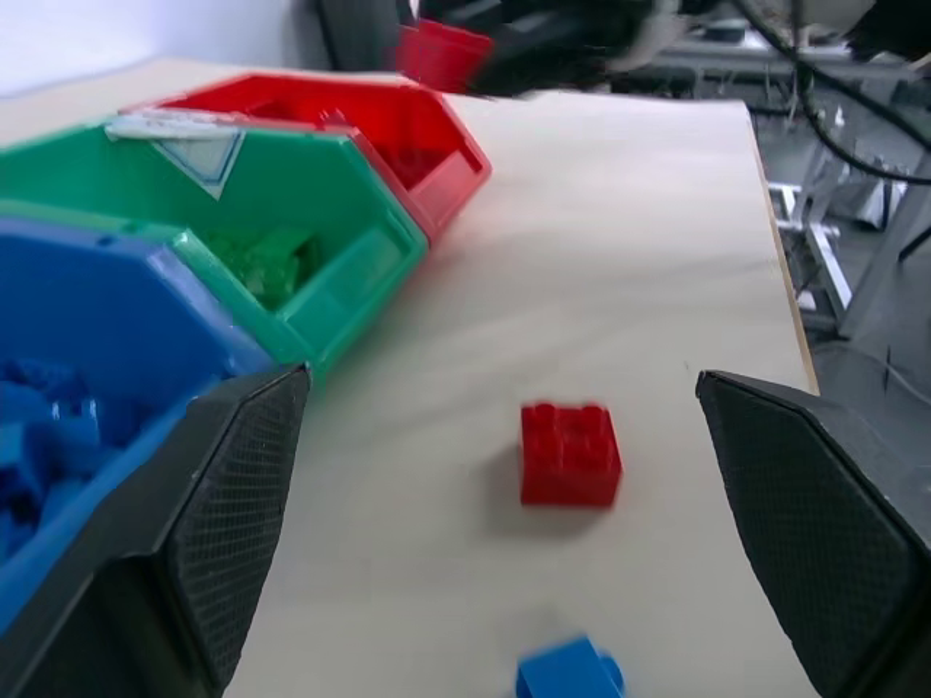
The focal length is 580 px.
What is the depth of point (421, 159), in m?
0.38
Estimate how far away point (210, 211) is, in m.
0.31
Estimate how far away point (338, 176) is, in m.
0.28
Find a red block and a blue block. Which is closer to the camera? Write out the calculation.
Red block: at (570, 452), depth ≈ 19.3 cm
Blue block: at (570, 678), depth ≈ 13.5 cm
Compare the depths: 13.5 < 19.3
Closer: blue block
